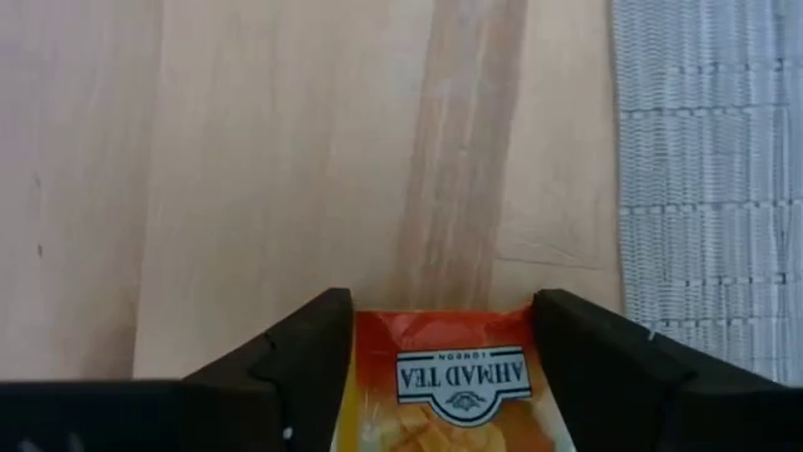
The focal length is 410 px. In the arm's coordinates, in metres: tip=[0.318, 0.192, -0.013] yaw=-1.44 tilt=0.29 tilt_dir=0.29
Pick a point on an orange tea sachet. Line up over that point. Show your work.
Orange tea sachet: pixel (458, 376)
Spot straight below the gripper: (444, 296)
Gap right in the image ≈ 0.003 m
Gap up in the image ≈ -0.016 m
Image right, in the arm's axes = (cos(yaw), sin(yaw)) = (cos(-1.44), sin(-1.44)) = (0.130, -0.991)
Image up, in the arm's axes = (-sin(yaw), cos(yaw)) = (0.991, 0.130)
Move = gap right · image right + gap up · image up = 0.003 · (0.130, -0.991) + (-0.016) · (0.991, 0.130) = (-0.015, -0.005) m
Target = tip + move = (0.318, 0.192) + (-0.015, -0.005) = (0.303, 0.187) m
Distance to move = √((-0.015)² + (-0.005)²) = 0.016 m
Lined up before the move (within 0.02 m)? 0.016 < 0.02, so yes
